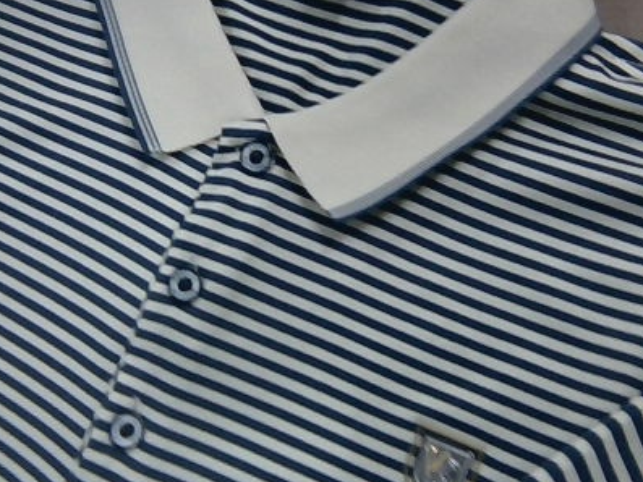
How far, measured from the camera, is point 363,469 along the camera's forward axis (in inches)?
8.79

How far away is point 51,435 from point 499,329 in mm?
147

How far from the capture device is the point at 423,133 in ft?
0.806

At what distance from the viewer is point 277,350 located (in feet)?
0.781

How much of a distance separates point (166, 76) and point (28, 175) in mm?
61

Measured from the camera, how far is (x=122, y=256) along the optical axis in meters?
0.256

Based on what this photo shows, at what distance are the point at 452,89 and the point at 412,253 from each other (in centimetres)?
5.6

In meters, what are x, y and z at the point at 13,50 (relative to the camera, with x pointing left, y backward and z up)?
(0.119, -0.291, 0.073)

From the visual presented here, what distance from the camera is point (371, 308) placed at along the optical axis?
238mm

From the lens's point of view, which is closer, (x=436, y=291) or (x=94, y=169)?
(x=436, y=291)

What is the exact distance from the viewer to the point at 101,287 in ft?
0.832

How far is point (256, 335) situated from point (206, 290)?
22 millimetres

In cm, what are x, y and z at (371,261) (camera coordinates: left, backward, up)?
(-1.6, -24.2, -0.7)

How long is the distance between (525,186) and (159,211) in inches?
4.84

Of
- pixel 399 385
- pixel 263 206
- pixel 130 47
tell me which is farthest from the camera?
pixel 130 47

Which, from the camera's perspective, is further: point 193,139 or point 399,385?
point 193,139

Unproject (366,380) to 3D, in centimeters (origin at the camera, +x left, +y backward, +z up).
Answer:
(-1.4, -23.1, -4.3)

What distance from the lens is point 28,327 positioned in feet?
0.834

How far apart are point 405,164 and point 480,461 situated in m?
0.095

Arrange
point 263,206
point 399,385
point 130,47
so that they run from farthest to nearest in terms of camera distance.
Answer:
point 130,47, point 263,206, point 399,385

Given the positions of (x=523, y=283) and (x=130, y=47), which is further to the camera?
(x=130, y=47)

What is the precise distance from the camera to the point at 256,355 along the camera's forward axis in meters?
0.238

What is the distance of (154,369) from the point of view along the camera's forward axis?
0.786 feet
